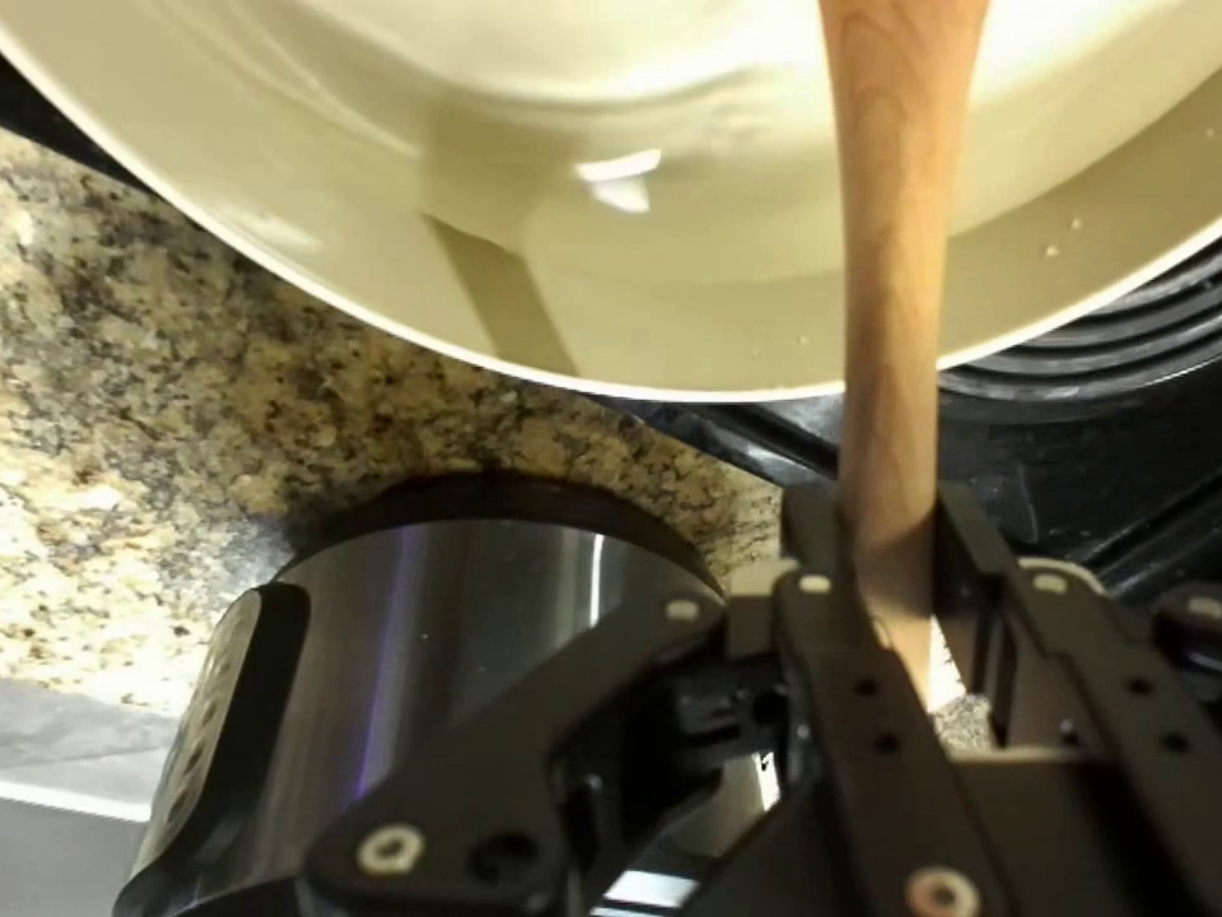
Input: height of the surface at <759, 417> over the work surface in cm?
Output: approx. 5.4 cm
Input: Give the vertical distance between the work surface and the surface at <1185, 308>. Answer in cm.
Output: approx. 6.7 cm
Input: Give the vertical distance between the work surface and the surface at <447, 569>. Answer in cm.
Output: approx. 6.6 cm
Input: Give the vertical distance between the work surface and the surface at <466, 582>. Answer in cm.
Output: approx. 7.1 cm
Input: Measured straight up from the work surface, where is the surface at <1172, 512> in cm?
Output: approx. 5.8 cm
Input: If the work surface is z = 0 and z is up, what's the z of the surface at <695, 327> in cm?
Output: approx. 10.0 cm
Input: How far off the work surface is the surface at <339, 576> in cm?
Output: approx. 6.0 cm
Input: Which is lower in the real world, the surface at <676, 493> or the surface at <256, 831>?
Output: the surface at <676, 493>
